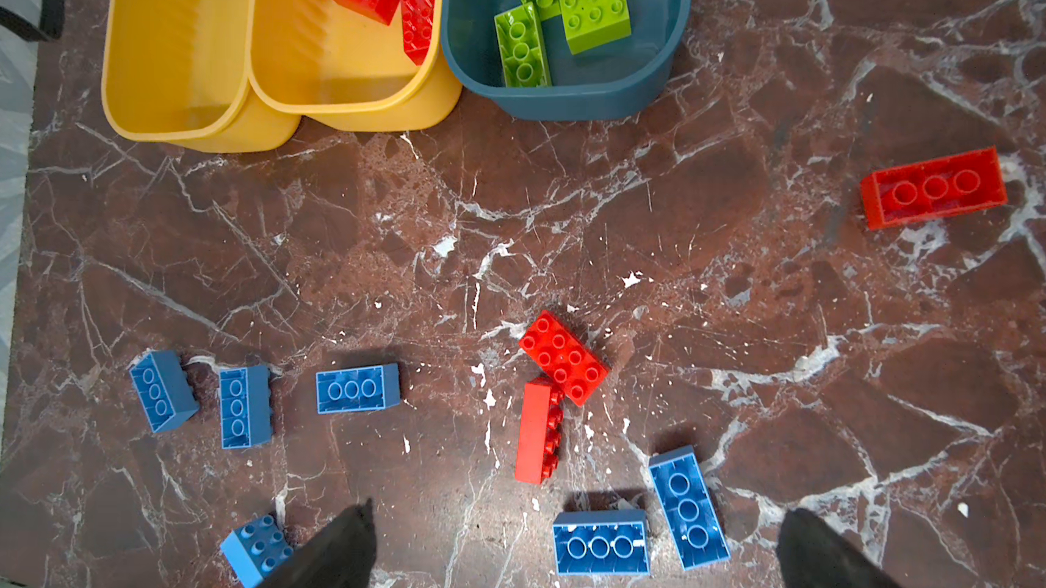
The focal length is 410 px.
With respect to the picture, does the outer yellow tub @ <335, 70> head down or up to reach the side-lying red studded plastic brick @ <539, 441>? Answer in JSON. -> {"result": "down"}
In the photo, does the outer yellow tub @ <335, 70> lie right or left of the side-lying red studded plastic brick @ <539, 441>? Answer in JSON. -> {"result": "left"}
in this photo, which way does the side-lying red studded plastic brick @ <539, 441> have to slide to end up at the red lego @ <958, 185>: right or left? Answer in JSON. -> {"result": "right"}
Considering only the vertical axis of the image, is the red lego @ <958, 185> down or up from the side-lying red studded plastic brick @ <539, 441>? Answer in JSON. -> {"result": "up"}
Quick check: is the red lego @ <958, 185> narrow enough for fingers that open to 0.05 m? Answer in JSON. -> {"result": true}
